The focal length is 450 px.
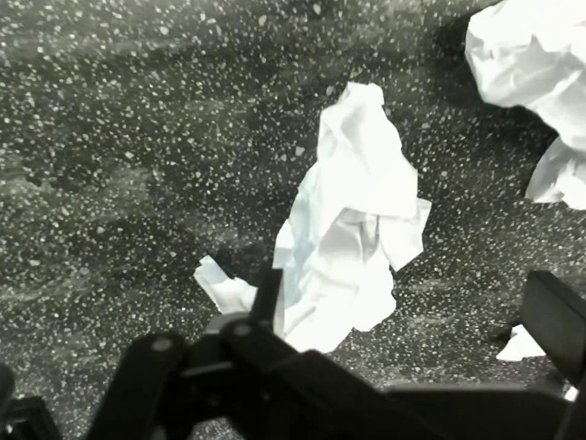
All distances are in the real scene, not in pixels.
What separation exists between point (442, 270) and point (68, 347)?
10.21 inches

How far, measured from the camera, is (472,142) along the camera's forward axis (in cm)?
25.7

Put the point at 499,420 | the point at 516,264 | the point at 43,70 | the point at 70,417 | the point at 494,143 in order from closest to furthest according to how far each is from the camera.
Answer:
the point at 499,420 → the point at 43,70 → the point at 494,143 → the point at 516,264 → the point at 70,417

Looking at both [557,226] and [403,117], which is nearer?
[403,117]

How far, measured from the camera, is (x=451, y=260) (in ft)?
0.971

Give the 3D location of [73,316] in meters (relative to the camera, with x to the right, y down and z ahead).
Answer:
(-0.142, 0.063, 0.301)

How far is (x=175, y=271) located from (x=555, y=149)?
24.2 cm

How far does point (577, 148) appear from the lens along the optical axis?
0.626ft

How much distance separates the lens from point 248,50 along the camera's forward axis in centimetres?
22.9

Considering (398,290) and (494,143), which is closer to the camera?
(494,143)

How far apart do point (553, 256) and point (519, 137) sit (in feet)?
0.315

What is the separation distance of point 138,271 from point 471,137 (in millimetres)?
219

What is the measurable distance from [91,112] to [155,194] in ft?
0.176

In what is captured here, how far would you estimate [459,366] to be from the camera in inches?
13.52

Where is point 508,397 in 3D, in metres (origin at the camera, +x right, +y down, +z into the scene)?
(0.041, 0.034, 0.083)

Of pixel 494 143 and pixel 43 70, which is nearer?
pixel 43 70

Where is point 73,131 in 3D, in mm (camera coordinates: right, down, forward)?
(-115, -47, 244)

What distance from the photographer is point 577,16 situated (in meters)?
0.215

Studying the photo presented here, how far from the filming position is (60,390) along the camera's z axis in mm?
331

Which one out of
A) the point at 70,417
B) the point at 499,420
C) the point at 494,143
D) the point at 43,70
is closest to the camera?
the point at 499,420

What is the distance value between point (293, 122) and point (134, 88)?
0.083m

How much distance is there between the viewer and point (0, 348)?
1.015 feet

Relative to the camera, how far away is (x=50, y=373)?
1.058ft
